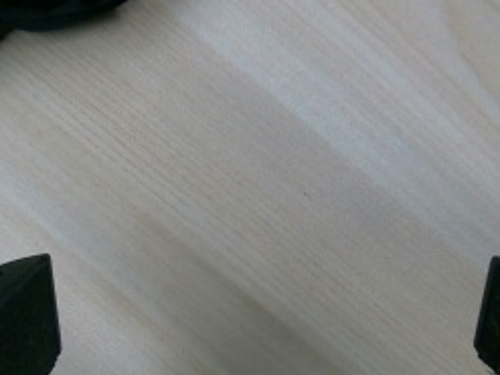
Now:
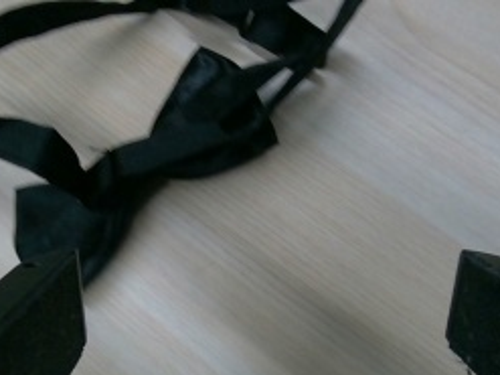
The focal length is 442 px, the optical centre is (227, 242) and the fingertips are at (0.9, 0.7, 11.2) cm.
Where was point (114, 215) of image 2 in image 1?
out of view
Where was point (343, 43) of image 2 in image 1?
out of view
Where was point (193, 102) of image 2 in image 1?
out of view
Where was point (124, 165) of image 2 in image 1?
out of view
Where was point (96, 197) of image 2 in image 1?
out of view
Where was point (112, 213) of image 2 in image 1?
out of view
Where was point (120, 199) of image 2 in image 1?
out of view
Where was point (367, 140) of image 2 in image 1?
[219, 10]
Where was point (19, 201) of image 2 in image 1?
out of view
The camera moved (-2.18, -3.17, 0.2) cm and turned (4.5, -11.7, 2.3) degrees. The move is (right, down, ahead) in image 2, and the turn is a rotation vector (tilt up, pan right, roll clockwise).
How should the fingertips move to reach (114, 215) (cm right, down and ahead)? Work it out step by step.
Same point in image 1: out of view, so can't triangulate
Estimated depth ≈ 15.2 cm
Right of the camera = (x − centre x) × depth / focal length = (114 − 227) × 15.2 / 442 = -3.9 cm
Down from the camera = (y − centre y) × depth / focal length = (215 − 242) × 15.2 / 442 = -0.9 cm
From the fingertips = (right, down, depth) − fingertips = (-3.9, -0.9, 15.2) − (0.9, 0.7, 11.2) = (-4.8, -1.6, 4.0) cm
Would the fingertips close on that exact spot? no
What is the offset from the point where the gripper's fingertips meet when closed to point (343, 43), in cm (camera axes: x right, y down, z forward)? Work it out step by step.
Same point in image 1: out of view, so can't triangulate
Estimated depth ≈ 15.3 cm
Right of the camera = (x − centre x) × depth / focal length = (343 − 227) × 15.3 / 442 = 4.0 cm
Down from the camera = (y − centre y) × depth / focal length = (43 − 242) × 15.3 / 442 = -6.9 cm
From the fingertips = (right, down, depth) − fingertips = (4.0, -6.9, 15.3) − (0.9, 0.7, 11.2) = (3.1, -7.6, 4.1) cm
Would the fingertips close on that exact spot? no
